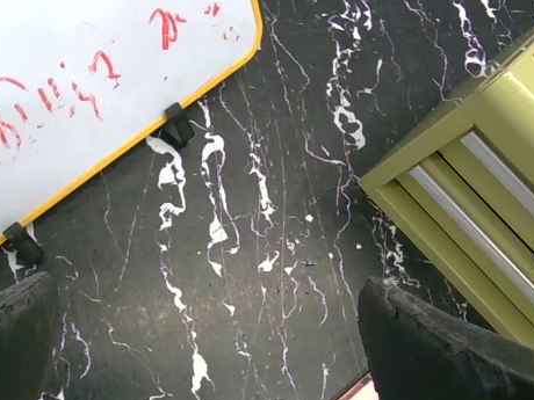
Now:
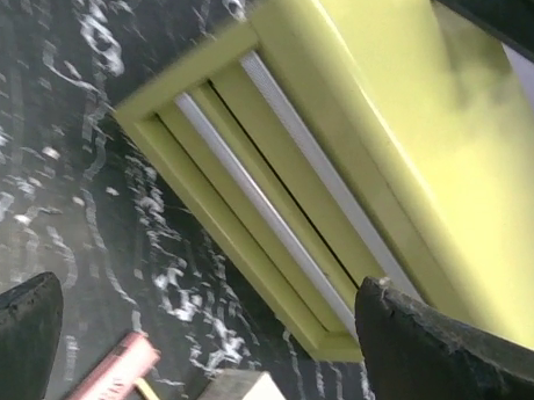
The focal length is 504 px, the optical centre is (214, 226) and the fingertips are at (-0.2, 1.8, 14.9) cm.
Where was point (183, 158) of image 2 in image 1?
[423, 216]
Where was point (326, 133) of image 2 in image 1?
out of view
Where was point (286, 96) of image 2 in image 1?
[507, 167]
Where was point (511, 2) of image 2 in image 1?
out of view
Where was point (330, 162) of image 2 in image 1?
out of view
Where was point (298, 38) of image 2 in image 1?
[509, 120]
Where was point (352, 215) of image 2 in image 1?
out of view
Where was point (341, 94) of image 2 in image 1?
out of view
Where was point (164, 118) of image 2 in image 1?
[403, 184]
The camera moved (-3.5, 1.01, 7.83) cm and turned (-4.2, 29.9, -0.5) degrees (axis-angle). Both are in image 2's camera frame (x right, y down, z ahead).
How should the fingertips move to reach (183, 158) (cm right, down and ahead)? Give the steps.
Same point in image 1: (423, 216)
Lens distortion: small
With the camera's turn undone = (423, 216) rotated by (4.2, -29.9, 0.5) degrees = (149, 181)
Parallax in x = 149 - 183 = -34 px
Pixels from centre = 149 - 214 = -65 px
Depth = (focal length * move right - pixels from centre * move ahead) / parallax = (504 * (-3.5) - (-65) * 7.83) / (-34) = (-1764 - (-508.95)) / (-34) = -1255.05 / (-34) = 36.9 cm
Right of the camera = (x - centre x) * depth / focal length = (183 - 214) * 36.9 / 504 = -2.3 cm
Down from the camera = (y - centre y) * depth / focal length = (158 - 226) * 36.9 / 504 = -5.0 cm
From the fingertips = (right, down, depth) - fingertips = (-2.3, -5.0, 36.9) - (-0.2, 1.8, 14.9) = (-2.1, -6.8, 22.0) cm
Would closing now pinch that exact spot? no
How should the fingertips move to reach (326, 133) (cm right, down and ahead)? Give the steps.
Same point in image 1: out of view, so can't triangulate
Depth ~ 27.5 cm
Right of the camera = (x - centre x) * depth / focal length = (326 - 214) * 27.5 / 504 = 6.1 cm
Down from the camera = (y - centre y) * depth / focal length = (133 - 226) * 27.5 / 504 = -5.1 cm
From the fingertips = (right, down, depth) - fingertips = (6.1, -5.1, 27.5) - (-0.2, 1.8, 14.9) = (6.3, -6.9, 12.6) cm
Would closing now pinch that exact spot? no
